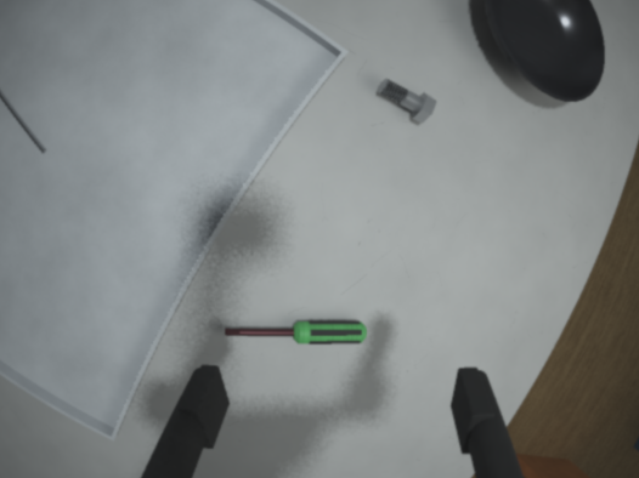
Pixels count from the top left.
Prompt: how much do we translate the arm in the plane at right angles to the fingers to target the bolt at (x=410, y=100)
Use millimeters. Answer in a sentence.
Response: I'd say 39 millimetres right and 101 millimetres up.

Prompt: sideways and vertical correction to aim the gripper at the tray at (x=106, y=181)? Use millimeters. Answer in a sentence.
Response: Go 148 millimetres left and 66 millimetres up.

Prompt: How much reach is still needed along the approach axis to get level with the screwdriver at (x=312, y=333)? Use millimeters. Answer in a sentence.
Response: That'd be 98 millimetres.

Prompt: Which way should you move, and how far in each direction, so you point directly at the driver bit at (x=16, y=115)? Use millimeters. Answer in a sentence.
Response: Shift it 211 millimetres left and 123 millimetres up.

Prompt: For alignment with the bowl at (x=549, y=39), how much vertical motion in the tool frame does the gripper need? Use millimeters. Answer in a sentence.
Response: Jog 173 millimetres up.

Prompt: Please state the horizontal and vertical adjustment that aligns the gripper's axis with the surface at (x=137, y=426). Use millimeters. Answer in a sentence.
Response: Adjust 160 millimetres left and 109 millimetres down.

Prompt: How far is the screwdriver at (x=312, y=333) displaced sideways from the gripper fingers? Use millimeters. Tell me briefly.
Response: Maybe 23 millimetres left.

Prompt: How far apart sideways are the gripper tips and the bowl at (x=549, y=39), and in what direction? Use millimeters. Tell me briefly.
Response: 173 millimetres right, more or less.

